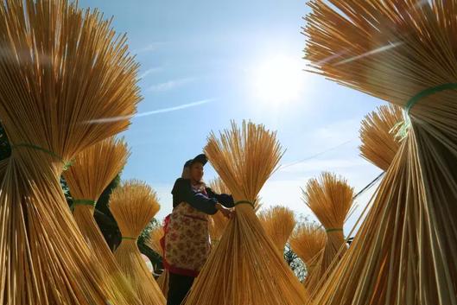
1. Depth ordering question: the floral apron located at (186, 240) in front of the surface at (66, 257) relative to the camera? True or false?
False
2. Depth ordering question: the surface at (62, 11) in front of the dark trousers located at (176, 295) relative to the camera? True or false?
True
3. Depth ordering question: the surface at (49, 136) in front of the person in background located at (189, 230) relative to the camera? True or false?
True
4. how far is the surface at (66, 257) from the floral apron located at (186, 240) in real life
1578 mm
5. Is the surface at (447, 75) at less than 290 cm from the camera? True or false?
True
